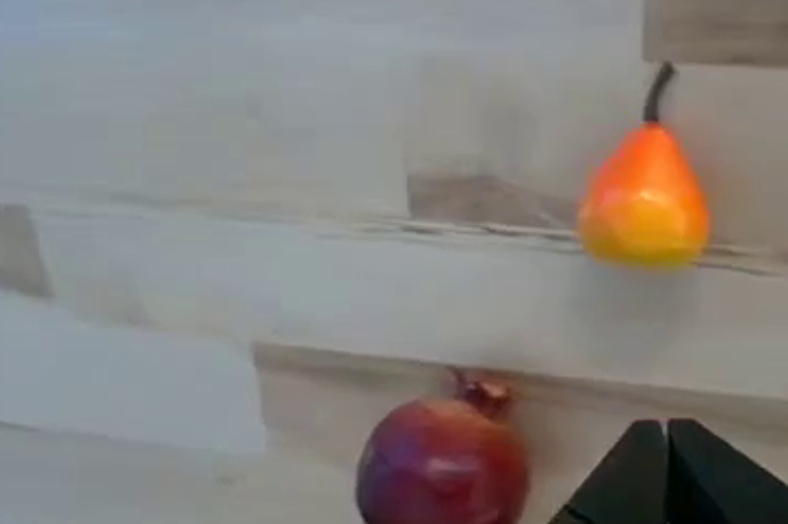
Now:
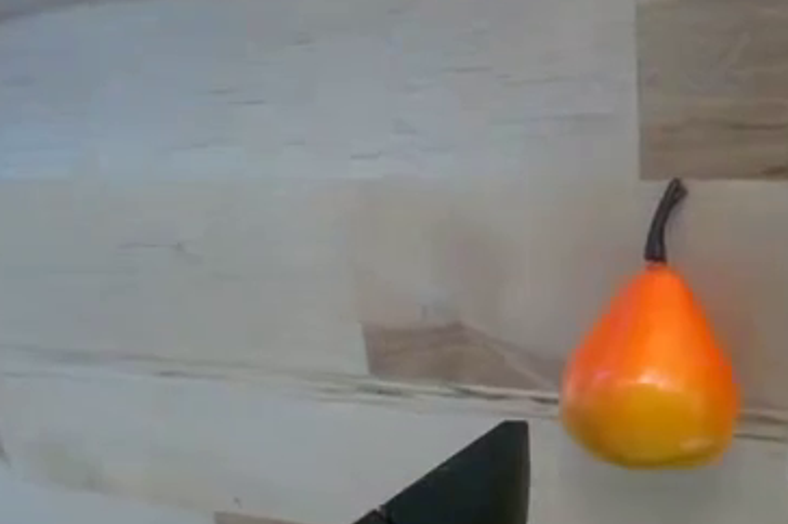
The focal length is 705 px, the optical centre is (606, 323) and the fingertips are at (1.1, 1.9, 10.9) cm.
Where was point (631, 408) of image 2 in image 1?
[634, 215]
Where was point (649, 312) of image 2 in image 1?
[647, 155]
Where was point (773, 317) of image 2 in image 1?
[734, 171]
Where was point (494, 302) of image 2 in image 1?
[517, 157]
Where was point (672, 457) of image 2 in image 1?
[664, 252]
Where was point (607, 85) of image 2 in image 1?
out of view
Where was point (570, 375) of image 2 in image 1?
[585, 203]
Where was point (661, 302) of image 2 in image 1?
[656, 149]
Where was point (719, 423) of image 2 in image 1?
[695, 238]
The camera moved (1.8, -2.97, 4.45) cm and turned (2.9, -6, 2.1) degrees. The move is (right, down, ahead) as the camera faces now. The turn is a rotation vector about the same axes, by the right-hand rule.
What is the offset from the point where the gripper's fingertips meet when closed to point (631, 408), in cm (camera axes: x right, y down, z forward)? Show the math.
In image 1: (634, 215)
Lens distortion: small
With the camera's turn undone = (634, 215) rotated by (-2.9, 6, -2.1) degrees = (705, 248)
Shift in y = 248 − 408 = -160 px
Pixels from centre = 248 − 323 = -75 px
Depth = (focal length × move down − pixels from centre × move ahead) ÷ shift = (705 × (-2.97) − (-75) × 4.45) ÷ (-160) = (-2093.85 − (-333.75)) ÷ (-160) = -1760.1 ÷ (-160) = 11.0 cm
Right of the camera = (x − centre x) × depth ÷ focal length = (631 − 606) × 11.0 ÷ 705 = 0.4 cm
Down from the camera = (y − centre y) × depth ÷ focal length = (408 − 323) × 11.0 ÷ 705 = 1.3 cm
Offset = (right, down, depth) − fingertips = (0.4, 1.3, 11.0) − (1.1, 1.9, 10.9) = (-0.7, -0.6, 0.1) cm
Between the fingers? yes
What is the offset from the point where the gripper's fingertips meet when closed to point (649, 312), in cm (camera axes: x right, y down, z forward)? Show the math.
In image 1: (647, 155)
Lens distortion: small
With the camera's turn undone = (647, 155) rotated by (-2.9, 6, -2.1) degrees = (715, 188)
Shift in y = 188 − 312 = -124 px
Pixels from centre = 188 − 323 = -135 px
Depth = (focal length × move down − pixels from centre × move ahead) ÷ shift = (705 × (-2.97) − (-135) × 4.45) ÷ (-124) = (-2093.85 − (-600.75)) ÷ (-124) = -1493.1 ÷ (-124) = 12.0 cm
Right of the camera = (x − centre x) × depth ÷ focal length = (649 − 606) × 12.0 ÷ 705 = 0.7 cm
Down from the camera = (y − centre y) × depth ÷ focal length = (312 − 323) × 12.0 ÷ 705 = -0.2 cm
Offset = (right, down, depth) − fingertips = (0.7, -0.2, 12.0) − (1.1, 1.9, 10.9) = (-0.4, -2.1, 1.1) cm
Between the fingers? no
